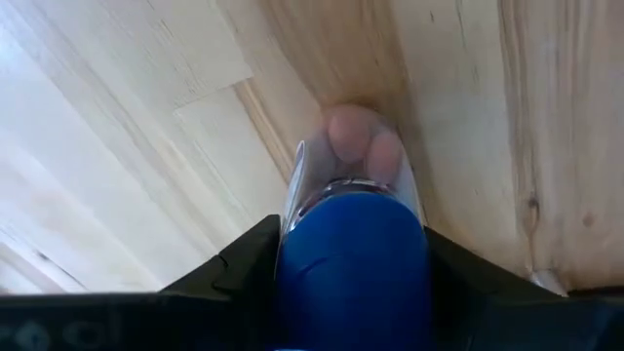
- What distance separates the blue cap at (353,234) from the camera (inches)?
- Roughly 2.9 inches.
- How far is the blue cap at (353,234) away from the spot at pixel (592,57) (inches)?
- Roughly 4.6 inches.
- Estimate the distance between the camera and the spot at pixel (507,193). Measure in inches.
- Roughly 5.9 inches.
